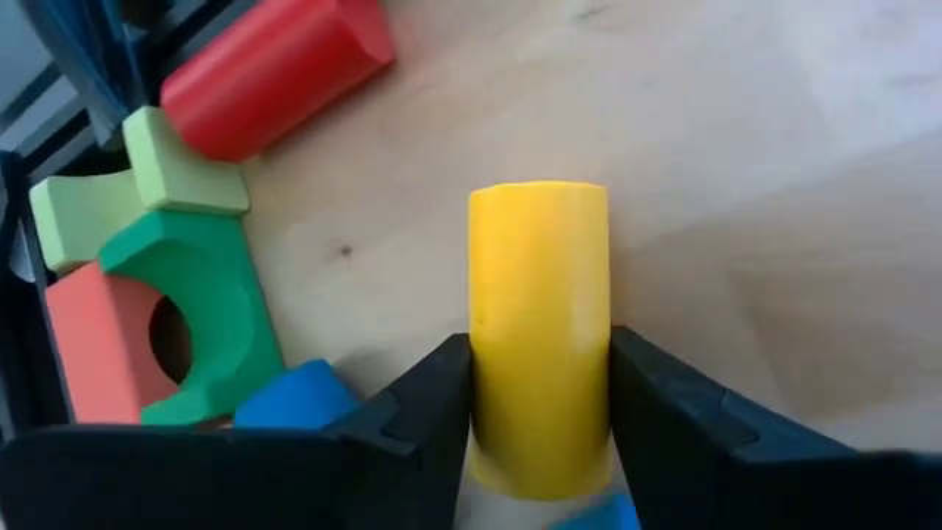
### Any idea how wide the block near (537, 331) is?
That'd be about 28 mm.

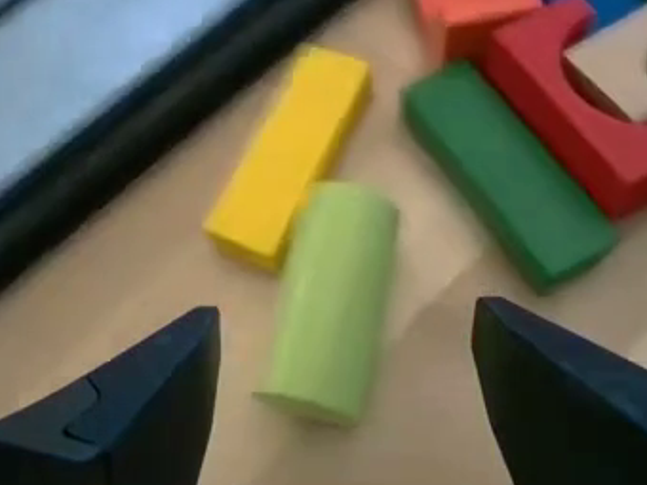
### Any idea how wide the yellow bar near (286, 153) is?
That'd be about 27 mm.

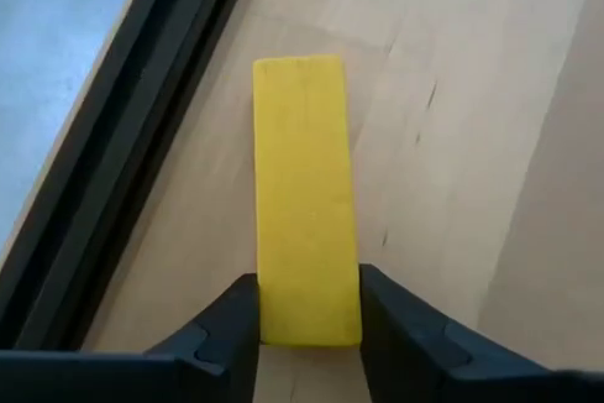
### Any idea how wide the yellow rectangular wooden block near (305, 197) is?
That'd be about 24 mm.

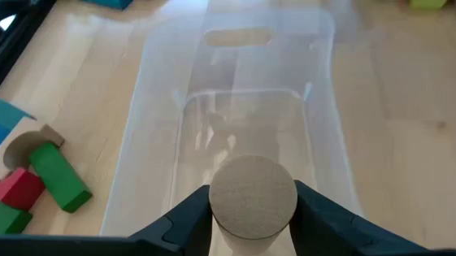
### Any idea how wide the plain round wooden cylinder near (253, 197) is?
That'd be about 28 mm.

